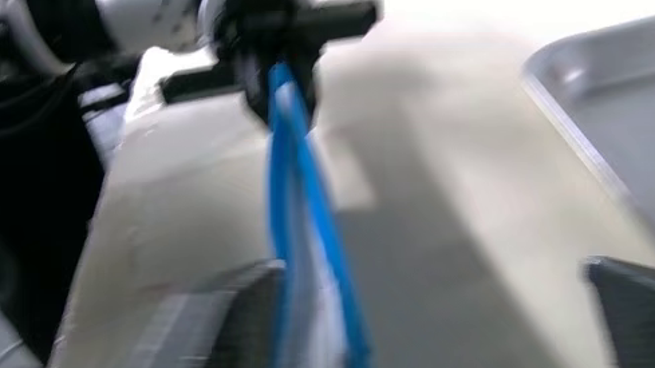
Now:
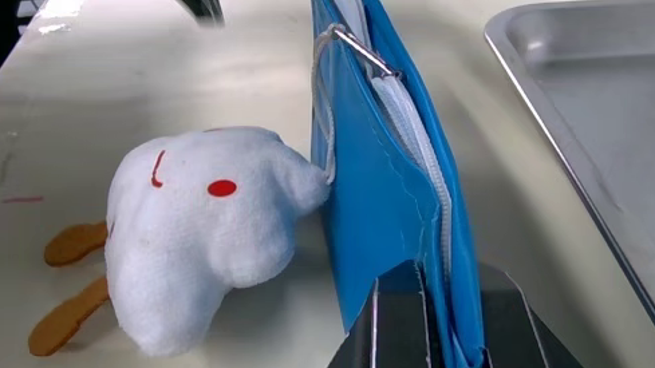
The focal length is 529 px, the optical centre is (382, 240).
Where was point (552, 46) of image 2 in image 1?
[590, 74]
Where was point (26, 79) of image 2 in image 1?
[132, 178]
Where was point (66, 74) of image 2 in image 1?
[163, 168]
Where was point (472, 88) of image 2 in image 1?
[521, 127]
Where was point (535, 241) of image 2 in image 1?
hidden
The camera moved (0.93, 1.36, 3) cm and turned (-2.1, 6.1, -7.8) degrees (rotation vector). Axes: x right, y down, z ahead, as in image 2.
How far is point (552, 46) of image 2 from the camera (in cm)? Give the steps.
In image 1: (590, 74)
Lens distortion: small
Corrected for the turn = (590, 74) rotated by (2.1, -6.1, 7.8) degrees = (550, 85)
Disparity in y = 85 − 46 = 39 px
Pixels from centre = 85 − 240 = -155 px
Depth = (focal length × move down − pixels from centre × move ahead) ÷ disparity = (529 × 1.36 − (-155) × 3) ÷ 39 = (719.44 − (-465)) ÷ 39 = 1184.44 ÷ 39 = 30.4 cm
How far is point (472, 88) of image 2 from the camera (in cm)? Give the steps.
In image 1: (521, 127)
Lens distortion: small
Corrected for the turn = (521, 127) rotated by (2.1, -6.1, 7.8) degrees = (478, 125)
Disparity in y = 125 − 88 = 37 px
Pixels from centre = 125 − 240 = -115 px
Depth = (focal length × move down − pixels from centre × move ahead) ÷ disparity = (529 × 1.36 − (-115) × 3) ÷ 37 = (719.44 − (-345)) ÷ 37 = 1064.44 ÷ 37 = 28.8 cm
